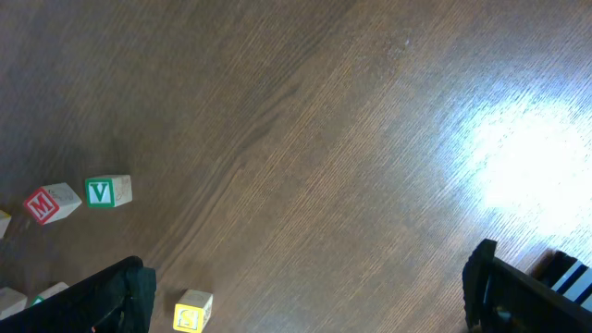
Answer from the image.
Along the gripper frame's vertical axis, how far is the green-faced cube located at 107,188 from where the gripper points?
Down by 8 cm.
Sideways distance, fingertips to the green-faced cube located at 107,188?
Left by 19 cm.
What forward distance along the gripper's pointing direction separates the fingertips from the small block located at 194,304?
15 cm.
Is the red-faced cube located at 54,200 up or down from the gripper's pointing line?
Down.
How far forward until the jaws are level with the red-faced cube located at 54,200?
19 cm.
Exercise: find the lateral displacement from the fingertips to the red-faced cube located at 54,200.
Left by 25 cm.
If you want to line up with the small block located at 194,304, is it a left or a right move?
Left.
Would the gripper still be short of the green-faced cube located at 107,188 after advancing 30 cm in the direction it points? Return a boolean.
False
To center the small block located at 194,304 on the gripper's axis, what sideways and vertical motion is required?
Left by 11 cm; down by 19 cm.
